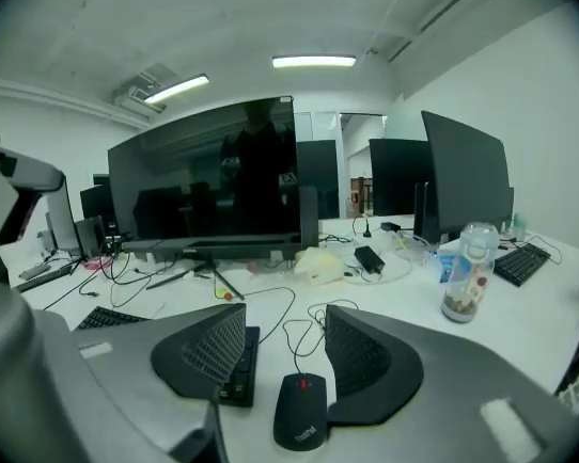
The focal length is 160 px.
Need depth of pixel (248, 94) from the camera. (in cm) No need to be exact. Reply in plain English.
The depth is 230 cm.
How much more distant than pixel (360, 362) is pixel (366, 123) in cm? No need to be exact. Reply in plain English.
The gap is 241 cm.
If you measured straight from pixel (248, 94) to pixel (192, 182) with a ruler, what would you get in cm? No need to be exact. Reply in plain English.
It comes to 308 cm.
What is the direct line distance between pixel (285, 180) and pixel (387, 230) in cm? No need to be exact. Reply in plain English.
It's about 55 cm.
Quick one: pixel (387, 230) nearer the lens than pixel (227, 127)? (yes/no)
No
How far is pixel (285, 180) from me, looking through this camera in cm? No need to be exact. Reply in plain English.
Close to 35 cm.
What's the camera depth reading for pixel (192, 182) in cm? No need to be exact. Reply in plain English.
The camera is 35 cm from pixel (192, 182).
